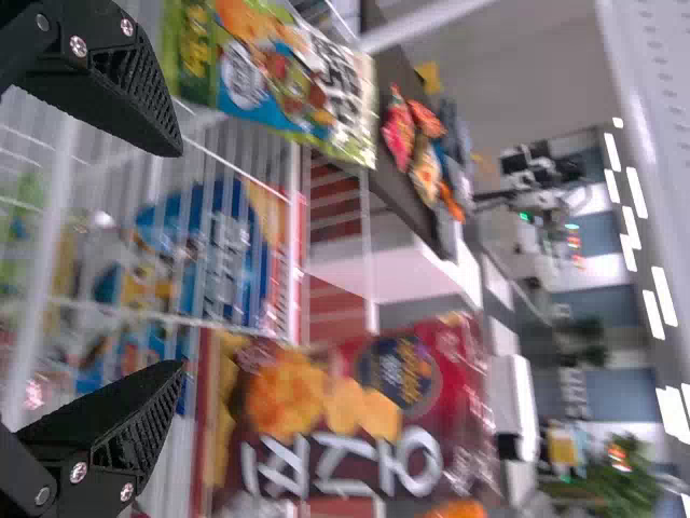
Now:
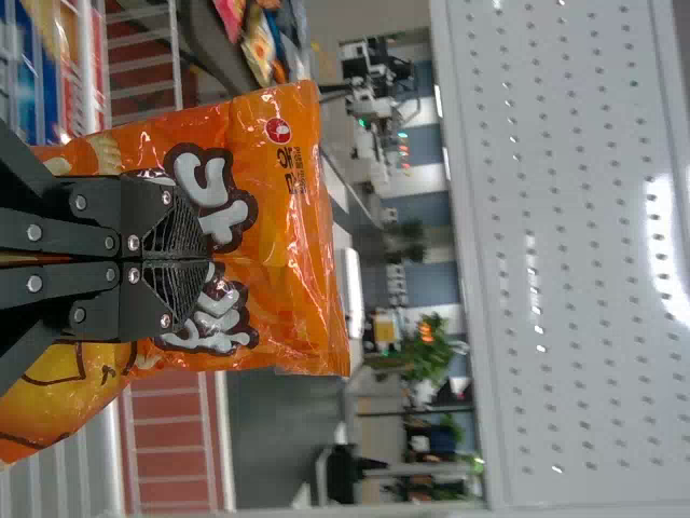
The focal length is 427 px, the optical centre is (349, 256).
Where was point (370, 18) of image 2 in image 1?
[532, 125]
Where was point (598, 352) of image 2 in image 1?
out of view
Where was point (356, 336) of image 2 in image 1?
[529, 459]
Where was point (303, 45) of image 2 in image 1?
[466, 162]
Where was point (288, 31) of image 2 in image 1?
[452, 153]
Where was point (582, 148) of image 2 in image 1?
out of view
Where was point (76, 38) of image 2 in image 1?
[285, 222]
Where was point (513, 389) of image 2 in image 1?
out of view
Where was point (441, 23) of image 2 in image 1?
[658, 195]
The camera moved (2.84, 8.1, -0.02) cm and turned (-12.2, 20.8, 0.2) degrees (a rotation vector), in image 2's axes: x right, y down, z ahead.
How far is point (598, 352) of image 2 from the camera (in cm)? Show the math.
Same point in image 1: out of view, so can't triangulate
Estimated depth ≈ 33.9 cm
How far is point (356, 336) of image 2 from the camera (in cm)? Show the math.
Same point in image 1: (529, 459)
Lens distortion: small
Corrected for the turn = (529, 459) rotated by (12.2, -20.8, -0.2) degrees = (358, 345)
Disparity in y = 345 − 336 = 9 px, too small to triangulate
Estimated depth ≈ 335.5 cm
